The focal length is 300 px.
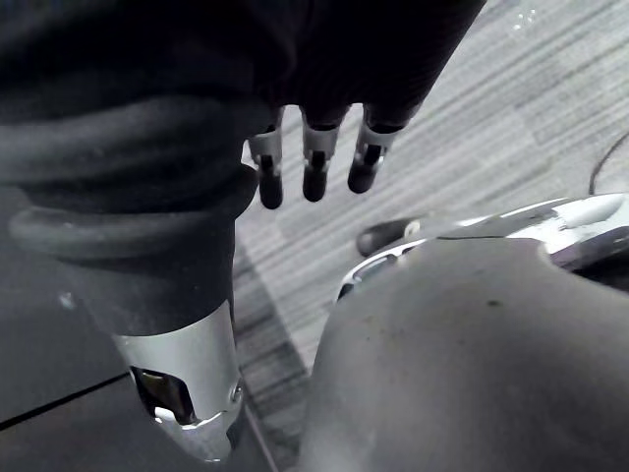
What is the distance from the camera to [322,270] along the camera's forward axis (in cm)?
55.7

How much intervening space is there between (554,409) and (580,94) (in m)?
0.590

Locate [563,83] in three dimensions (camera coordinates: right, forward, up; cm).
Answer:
(39.8, 44.8, 25.5)

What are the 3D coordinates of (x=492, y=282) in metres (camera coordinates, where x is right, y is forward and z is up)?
(0.068, 0.108, -0.013)

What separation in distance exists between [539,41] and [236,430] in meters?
0.655

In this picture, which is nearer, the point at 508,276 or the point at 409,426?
the point at 409,426

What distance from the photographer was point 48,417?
203 millimetres

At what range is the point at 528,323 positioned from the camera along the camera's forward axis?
8.5 cm

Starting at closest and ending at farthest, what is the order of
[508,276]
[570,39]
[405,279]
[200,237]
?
[200,237], [508,276], [405,279], [570,39]

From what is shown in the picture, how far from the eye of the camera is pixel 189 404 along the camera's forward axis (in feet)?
0.257

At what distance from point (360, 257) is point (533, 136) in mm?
332

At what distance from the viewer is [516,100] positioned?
0.465m

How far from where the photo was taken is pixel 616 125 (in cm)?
42.9

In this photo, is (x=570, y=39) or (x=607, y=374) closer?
(x=607, y=374)

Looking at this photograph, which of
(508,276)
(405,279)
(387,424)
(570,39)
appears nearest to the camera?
(387,424)

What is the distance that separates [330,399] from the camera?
0.097 metres

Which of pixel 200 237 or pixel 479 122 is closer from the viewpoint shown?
pixel 200 237

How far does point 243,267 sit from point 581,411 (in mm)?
574

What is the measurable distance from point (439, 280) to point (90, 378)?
0.277m

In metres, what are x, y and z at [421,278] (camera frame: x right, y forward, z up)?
(0.051, 0.131, -0.014)

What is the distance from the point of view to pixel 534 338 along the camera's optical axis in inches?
3.17

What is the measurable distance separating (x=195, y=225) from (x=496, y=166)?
54.6 cm

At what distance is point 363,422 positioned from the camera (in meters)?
0.083
